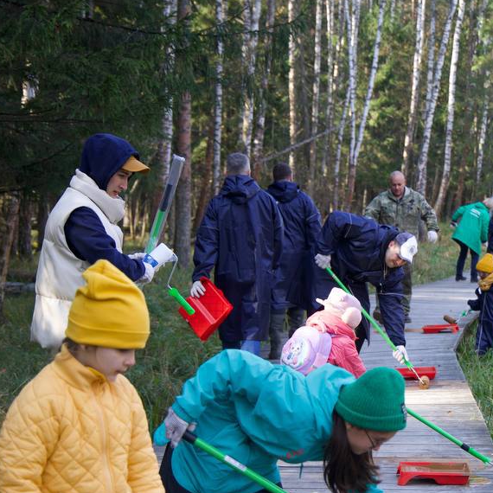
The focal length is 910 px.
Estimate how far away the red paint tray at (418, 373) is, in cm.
891.4
